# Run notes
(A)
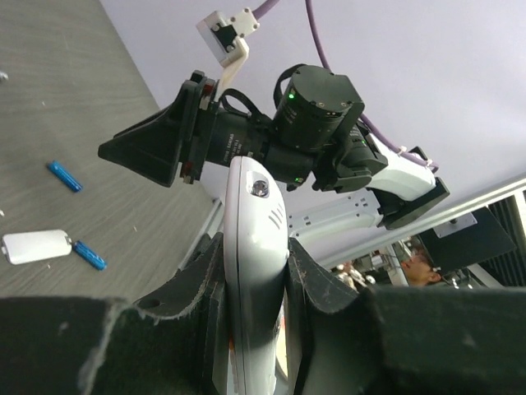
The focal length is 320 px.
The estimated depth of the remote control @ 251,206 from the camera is 0.09 metres.
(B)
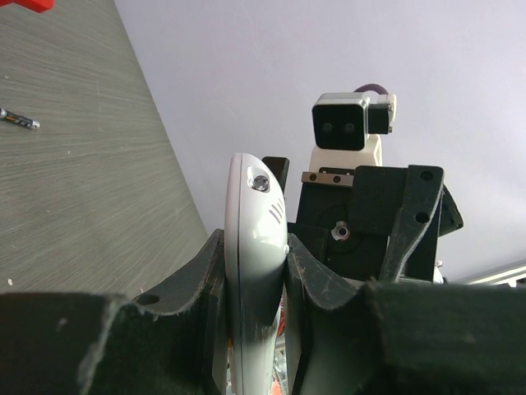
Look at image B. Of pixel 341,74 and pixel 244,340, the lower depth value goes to pixel 244,340.
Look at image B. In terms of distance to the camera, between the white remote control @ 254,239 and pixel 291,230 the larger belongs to pixel 291,230.
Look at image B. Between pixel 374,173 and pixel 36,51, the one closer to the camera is pixel 374,173.
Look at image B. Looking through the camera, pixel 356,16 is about 0.71 metres away.
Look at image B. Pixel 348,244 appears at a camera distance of 0.25 metres.
